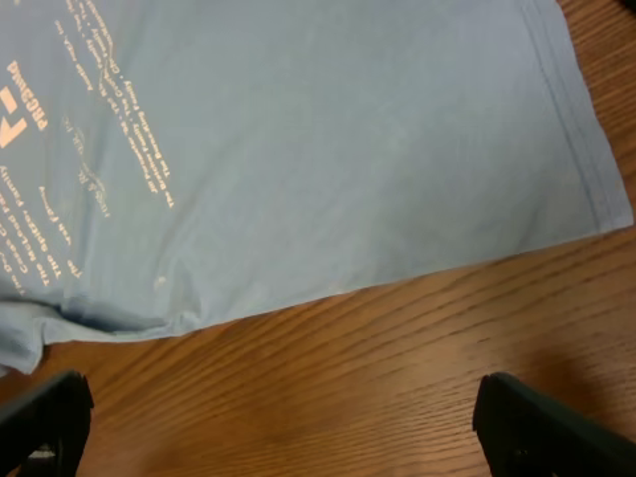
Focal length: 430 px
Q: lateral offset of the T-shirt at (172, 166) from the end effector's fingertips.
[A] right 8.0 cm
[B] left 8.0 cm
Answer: B
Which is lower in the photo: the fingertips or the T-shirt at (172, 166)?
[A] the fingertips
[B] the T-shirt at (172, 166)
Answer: A
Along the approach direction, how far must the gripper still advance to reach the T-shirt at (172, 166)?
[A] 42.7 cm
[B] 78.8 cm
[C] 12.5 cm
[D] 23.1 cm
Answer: D
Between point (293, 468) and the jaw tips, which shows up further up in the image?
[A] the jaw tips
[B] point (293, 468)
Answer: A
